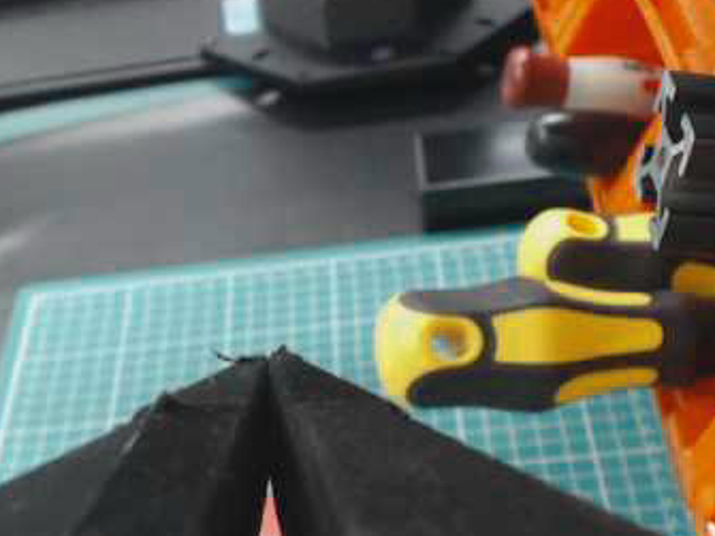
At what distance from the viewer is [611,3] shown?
1.456 ft

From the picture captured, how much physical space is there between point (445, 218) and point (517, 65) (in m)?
0.230

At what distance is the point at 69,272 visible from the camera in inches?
25.72

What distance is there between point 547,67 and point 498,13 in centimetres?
34.9

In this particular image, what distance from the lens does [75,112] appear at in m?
0.764

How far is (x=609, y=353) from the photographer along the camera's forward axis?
1.023ft

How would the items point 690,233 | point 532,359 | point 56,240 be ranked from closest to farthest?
point 690,233 → point 532,359 → point 56,240

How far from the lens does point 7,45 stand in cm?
84.2

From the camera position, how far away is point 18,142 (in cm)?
74.8

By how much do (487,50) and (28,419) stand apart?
0.317 metres

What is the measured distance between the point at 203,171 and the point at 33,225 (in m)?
0.090

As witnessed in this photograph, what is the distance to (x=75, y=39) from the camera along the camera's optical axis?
0.838 m

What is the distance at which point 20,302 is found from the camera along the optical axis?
640 millimetres

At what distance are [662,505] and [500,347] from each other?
210 millimetres

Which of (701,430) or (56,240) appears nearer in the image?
(701,430)

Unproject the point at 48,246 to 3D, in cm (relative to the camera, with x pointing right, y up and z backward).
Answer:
(-15.1, 1.1, -67.1)

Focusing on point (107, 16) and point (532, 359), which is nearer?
point (532, 359)

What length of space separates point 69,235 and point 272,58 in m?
0.153

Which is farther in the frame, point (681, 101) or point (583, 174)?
point (583, 174)

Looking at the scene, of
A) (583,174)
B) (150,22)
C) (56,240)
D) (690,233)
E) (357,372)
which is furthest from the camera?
(150,22)

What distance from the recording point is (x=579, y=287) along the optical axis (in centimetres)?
33.0

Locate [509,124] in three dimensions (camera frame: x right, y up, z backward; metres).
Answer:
(0.071, 0.067, -0.667)

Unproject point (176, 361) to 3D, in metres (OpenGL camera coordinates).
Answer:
(-0.078, -0.040, -0.592)
